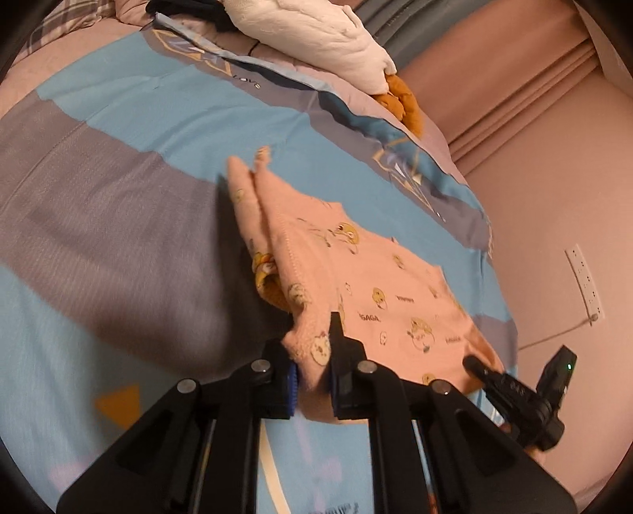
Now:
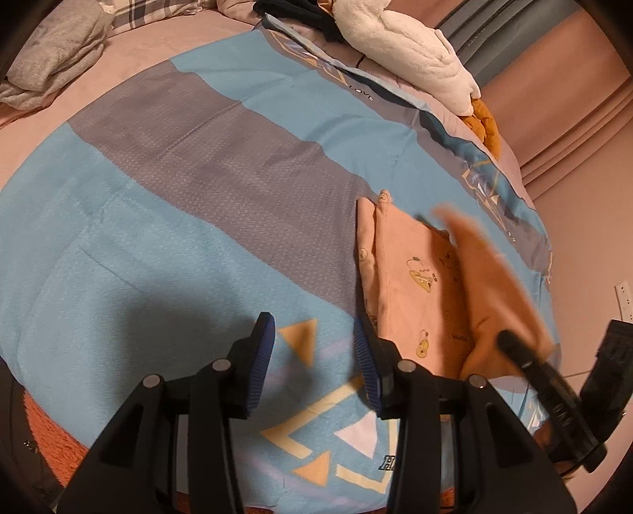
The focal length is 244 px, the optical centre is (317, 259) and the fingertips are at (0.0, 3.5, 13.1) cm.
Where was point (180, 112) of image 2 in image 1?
[25, 151]
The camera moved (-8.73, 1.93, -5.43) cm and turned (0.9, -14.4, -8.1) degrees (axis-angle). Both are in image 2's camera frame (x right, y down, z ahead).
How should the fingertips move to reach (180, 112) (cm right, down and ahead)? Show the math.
Match in image 1: (25, 151)
Lens distortion: too large to triangulate
Depth by eye ≈ 19.4 cm
Right of the camera ≈ -14.7 cm
Down from the camera ≈ -15.7 cm
From the fingertips = (right, down, depth) − fingertips = (-14.7, -15.7, 19.4) − (0.0, 3.5, 13.1) = (-14.7, -19.2, 6.3) cm
Between the fingers? no
